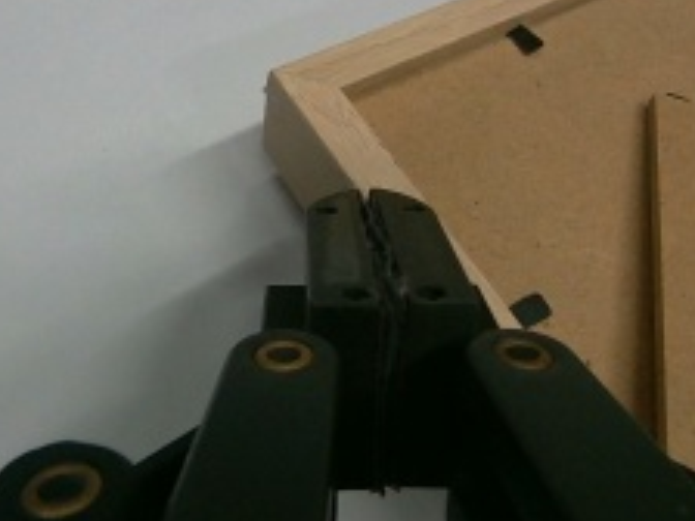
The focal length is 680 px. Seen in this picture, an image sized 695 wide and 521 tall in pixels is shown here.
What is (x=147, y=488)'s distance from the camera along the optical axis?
60 mm

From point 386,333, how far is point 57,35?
118mm

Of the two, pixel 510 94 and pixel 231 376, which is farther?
pixel 510 94

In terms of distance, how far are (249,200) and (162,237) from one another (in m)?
0.019

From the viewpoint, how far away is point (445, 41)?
124mm

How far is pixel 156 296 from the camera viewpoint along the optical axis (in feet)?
0.410

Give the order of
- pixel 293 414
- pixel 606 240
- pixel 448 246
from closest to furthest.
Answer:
pixel 293 414, pixel 448 246, pixel 606 240

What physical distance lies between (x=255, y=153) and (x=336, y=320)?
7.7 centimetres

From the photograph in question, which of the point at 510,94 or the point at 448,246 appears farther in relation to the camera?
the point at 510,94

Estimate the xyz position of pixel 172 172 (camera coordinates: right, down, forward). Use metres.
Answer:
(-0.037, -0.018, 0.137)

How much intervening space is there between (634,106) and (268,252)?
75mm

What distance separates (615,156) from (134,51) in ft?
0.343

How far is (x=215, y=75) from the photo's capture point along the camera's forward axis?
15.0 centimetres

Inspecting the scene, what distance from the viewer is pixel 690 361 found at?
9.1cm

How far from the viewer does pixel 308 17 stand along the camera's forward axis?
0.163m

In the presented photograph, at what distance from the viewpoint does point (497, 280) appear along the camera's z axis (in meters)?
0.104

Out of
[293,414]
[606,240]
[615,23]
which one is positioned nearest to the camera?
[293,414]

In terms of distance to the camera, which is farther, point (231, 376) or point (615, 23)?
point (615, 23)

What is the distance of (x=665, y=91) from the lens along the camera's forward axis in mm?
131

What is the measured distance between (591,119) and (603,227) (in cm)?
2.3

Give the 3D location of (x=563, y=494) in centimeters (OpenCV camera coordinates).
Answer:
(1.7, 1.8, 5.5)

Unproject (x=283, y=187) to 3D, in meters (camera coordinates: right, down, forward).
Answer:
(-0.014, -0.015, 0.140)

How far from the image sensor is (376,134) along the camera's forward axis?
0.116 m
